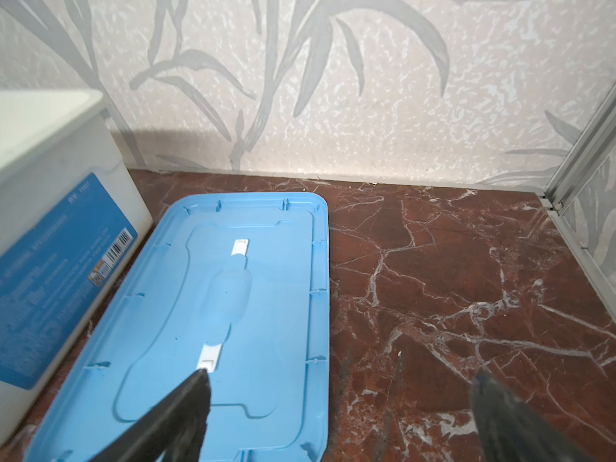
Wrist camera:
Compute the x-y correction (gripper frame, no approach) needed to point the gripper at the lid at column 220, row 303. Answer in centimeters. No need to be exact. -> left by 14, down by 12
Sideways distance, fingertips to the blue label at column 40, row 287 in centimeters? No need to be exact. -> left by 28
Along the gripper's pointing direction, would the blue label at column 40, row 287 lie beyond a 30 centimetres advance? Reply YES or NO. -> NO
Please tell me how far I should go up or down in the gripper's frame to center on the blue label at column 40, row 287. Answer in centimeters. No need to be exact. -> down by 6
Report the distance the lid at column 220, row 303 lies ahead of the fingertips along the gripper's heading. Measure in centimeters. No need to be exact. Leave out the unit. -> 18
